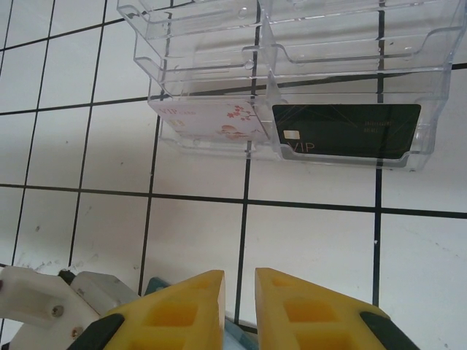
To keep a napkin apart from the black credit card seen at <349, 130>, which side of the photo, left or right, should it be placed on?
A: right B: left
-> B: left
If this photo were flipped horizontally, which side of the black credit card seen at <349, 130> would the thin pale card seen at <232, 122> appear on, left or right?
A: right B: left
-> A: right
